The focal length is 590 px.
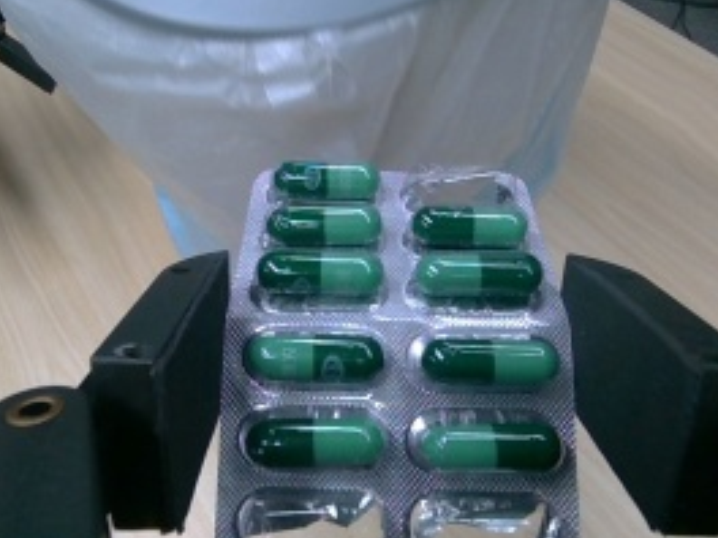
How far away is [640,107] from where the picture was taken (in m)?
0.442

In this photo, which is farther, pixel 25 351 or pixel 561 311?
pixel 25 351

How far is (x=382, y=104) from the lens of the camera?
0.156 m

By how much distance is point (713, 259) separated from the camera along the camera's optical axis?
0.376 m

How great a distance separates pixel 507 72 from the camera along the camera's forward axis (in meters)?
0.180

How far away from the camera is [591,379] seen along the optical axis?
8.7cm

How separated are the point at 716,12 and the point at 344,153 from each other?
1642 millimetres

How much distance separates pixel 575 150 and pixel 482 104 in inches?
10.56

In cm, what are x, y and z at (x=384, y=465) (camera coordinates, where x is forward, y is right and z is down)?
(7.9, 0.3, 2.6)

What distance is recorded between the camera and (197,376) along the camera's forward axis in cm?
7.5

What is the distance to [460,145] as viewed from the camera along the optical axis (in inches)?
7.63

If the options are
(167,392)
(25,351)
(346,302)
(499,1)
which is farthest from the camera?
(25,351)

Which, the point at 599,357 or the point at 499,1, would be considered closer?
the point at 599,357

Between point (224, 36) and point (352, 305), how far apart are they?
0.089m

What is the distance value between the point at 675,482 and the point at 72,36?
0.170 m

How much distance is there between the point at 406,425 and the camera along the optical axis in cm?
8.1

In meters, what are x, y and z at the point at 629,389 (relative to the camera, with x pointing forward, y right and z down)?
(0.078, 0.035, 0.015)

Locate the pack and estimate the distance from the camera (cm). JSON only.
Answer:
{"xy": [401, 360], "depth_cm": 8.4}
